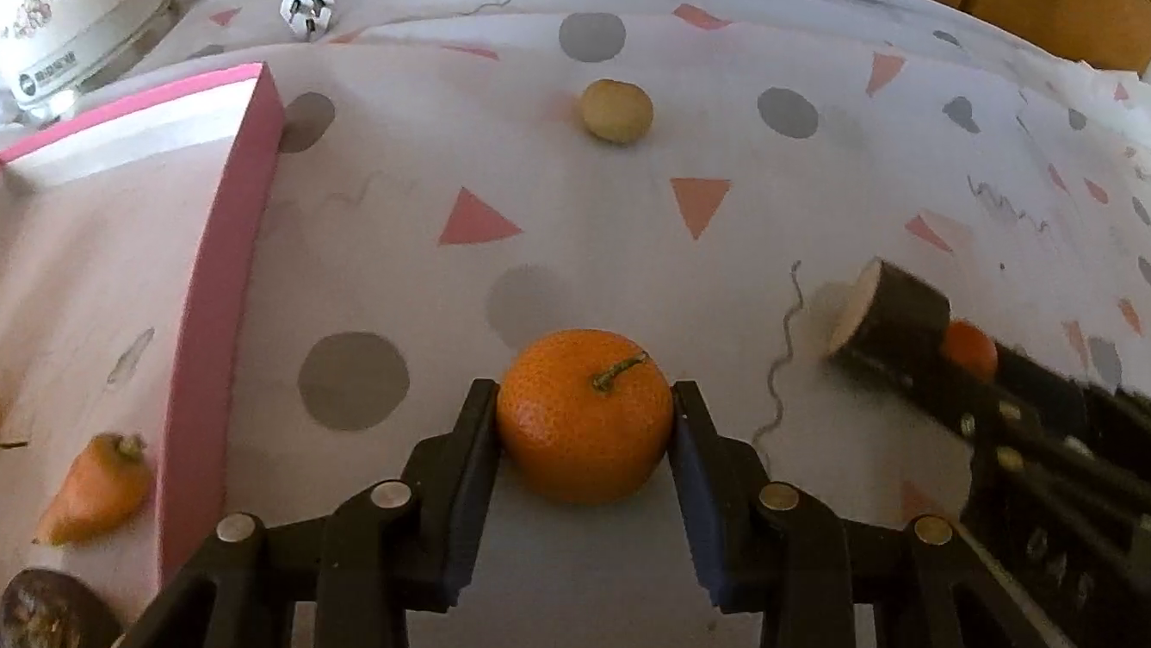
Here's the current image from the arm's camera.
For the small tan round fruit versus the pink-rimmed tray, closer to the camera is the pink-rimmed tray.
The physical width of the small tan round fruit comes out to 3.0 cm.
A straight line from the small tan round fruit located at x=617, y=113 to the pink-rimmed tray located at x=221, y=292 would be 14.7 cm long.
